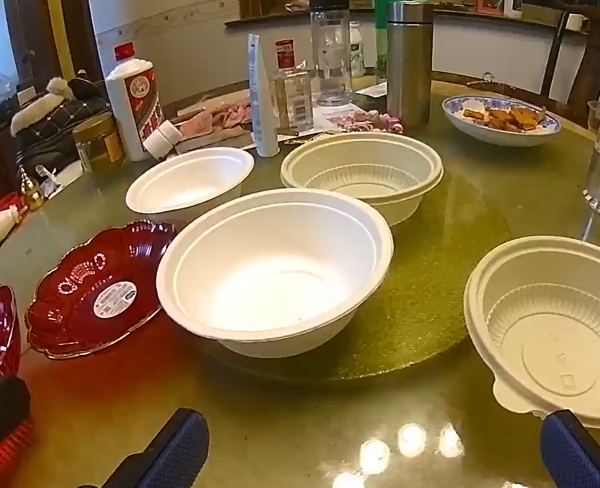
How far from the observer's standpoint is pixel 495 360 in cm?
16.9

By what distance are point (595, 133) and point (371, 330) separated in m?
0.637

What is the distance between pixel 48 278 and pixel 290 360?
249mm

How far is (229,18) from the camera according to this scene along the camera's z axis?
158.1cm

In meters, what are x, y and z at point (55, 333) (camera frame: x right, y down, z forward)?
(-0.214, 0.066, 0.289)

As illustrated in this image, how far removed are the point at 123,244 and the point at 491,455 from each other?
1.171ft

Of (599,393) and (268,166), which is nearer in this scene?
(599,393)

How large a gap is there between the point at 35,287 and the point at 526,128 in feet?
2.331

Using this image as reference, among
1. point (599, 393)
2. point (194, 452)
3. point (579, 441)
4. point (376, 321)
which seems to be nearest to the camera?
point (579, 441)

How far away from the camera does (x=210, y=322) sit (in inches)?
10.38

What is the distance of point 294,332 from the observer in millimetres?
195

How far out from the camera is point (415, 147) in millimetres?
388

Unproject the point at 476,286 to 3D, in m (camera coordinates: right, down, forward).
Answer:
(0.101, 0.023, 0.211)

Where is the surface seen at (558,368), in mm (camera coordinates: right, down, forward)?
(169, 79, 212)

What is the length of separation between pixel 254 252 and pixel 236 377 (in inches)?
3.87

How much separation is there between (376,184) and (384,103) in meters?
0.286

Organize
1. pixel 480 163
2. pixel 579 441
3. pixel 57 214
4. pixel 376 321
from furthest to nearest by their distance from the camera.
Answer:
pixel 57 214
pixel 480 163
pixel 376 321
pixel 579 441

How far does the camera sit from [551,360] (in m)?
0.217

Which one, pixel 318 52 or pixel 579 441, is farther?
pixel 318 52

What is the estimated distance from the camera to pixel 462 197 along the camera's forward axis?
39.9 centimetres

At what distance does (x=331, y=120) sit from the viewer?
0.612m

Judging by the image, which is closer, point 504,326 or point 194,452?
point 194,452

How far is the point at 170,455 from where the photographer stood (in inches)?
3.41
